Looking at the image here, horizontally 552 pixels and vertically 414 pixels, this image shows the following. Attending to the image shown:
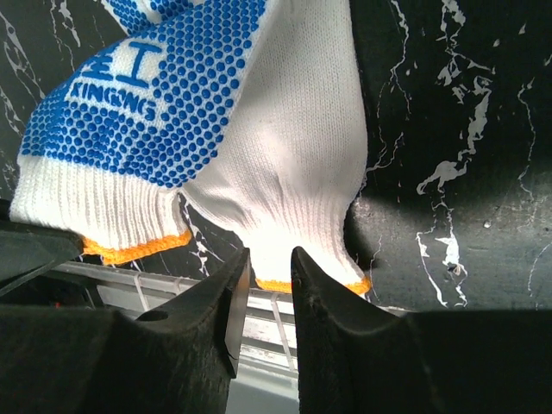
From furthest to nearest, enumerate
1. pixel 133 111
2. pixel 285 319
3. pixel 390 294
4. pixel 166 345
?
pixel 285 319
pixel 390 294
pixel 133 111
pixel 166 345

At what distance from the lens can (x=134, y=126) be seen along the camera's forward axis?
5.16 inches

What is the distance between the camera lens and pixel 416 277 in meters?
0.18

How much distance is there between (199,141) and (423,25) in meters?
0.10

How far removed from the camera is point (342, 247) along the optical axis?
0.18 metres

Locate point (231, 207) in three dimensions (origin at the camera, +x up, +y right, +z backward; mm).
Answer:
(2, -26, -197)

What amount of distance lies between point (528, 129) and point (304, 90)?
0.305 ft

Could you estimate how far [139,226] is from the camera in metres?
0.16

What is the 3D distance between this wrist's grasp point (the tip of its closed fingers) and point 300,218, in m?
0.04

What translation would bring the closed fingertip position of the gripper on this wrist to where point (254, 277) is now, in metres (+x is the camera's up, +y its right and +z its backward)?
(-0.025, -0.012, -0.079)

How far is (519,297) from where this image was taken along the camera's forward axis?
0.512ft

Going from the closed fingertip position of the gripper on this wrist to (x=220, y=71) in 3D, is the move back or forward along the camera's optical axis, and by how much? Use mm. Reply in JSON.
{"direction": "back", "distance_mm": 25}

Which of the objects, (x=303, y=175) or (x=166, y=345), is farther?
(x=303, y=175)

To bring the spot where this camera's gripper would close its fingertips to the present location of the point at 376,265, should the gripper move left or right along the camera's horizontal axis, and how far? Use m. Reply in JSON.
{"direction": "right", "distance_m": 0.057}

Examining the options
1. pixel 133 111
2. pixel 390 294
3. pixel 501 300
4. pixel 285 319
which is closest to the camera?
pixel 133 111

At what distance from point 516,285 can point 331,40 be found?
14.0cm

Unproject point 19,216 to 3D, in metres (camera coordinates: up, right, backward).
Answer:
(-0.002, -0.116, -0.150)

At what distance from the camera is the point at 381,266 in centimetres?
18.3

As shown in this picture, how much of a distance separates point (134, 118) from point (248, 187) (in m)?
0.07

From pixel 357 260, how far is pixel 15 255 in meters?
0.17

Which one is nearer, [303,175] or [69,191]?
[69,191]

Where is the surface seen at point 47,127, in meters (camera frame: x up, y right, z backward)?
(0.036, -0.099, -0.145)

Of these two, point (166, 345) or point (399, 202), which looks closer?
point (166, 345)

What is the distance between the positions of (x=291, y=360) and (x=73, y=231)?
0.17 meters

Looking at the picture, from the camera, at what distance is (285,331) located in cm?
23.7

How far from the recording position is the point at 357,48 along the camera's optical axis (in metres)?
0.15

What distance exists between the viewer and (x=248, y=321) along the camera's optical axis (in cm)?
25.1
